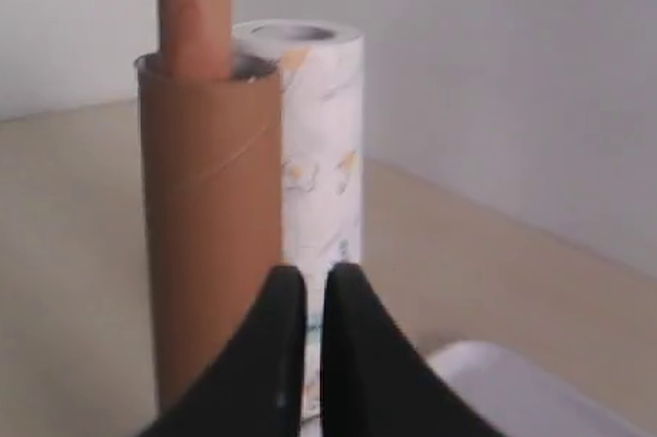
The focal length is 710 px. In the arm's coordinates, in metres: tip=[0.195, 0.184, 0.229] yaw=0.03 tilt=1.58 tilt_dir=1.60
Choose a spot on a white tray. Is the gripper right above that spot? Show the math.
White tray: pixel (552, 416)
Going straight down, the gripper lands: below the picture
Offset right in the picture ≈ 0.160 m
Offset up in the picture ≈ 0.268 m
Picture right, in the arm's axes = (cos(yaw), sin(yaw)) = (cos(0.03), sin(0.03)) = (1.000, 0.030)
Picture up, in the arm's axes = (-sin(yaw), cos(yaw)) = (-0.030, 1.000)
Move = offset right × picture right + offset up × picture up = 0.160 × (1.000, 0.030) + 0.268 × (-0.030, 1.000) = (0.152, 0.273) m
Goal = tip + move = (0.195, 0.184) + (0.152, 0.273) = (0.347, 0.457) m
Distance to move = √(0.152² + 0.273²) = 0.312 m
Lined up (within 0.02 m)? 0.312 ≥ 0.02, so no
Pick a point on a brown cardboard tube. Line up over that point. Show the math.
Brown cardboard tube: pixel (208, 228)
Going straight down, the gripper lands: below the picture
Offset right in the picture ≈ -0.036 m
Offset up in the picture ≈ 0.112 m
Picture right, in the arm's axes = (cos(yaw), sin(yaw)) = (cos(0.03), sin(0.03)) = (1.000, 0.030)
Picture up, in the arm's axes = (-sin(yaw), cos(yaw)) = (-0.030, 1.000)
Move = offset right × picture right + offset up × picture up = -0.036 × (1.000, 0.030) + 0.112 × (-0.030, 1.000) = (-0.039, 0.111) m
Goal = tip + move = (0.195, 0.184) + (-0.039, 0.111) = (0.156, 0.295) m
Distance to move = √((-0.039)² + 0.111²) = 0.118 m
Lined up to begin with (within 0.02 m)? 0.118 ≥ 0.02, so no
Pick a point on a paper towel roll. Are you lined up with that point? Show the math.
Paper towel roll: pixel (322, 158)
Going straight down, the gripper lands: below the picture
Offset right in the picture ≈ 0.006 m
Offset up in the picture ≈ 0.268 m
Picture right, in the arm's axes = (cos(yaw), sin(yaw)) = (cos(0.03), sin(0.03)) = (1.000, 0.030)
Picture up, in the arm's axes = (-sin(yaw), cos(yaw)) = (-0.030, 1.000)
Move = offset right × picture right + offset up × picture up = 0.006 × (1.000, 0.030) + 0.268 × (-0.030, 1.000) = (-0.002, 0.268) m
Goal = tip + move = (0.195, 0.184) + (-0.002, 0.268) = (0.193, 0.452) m
Distance to move = √((-0.002)² + 0.268²) = 0.268 m
Lined up (within 0.02 m)? 0.268 ≥ 0.02, so no
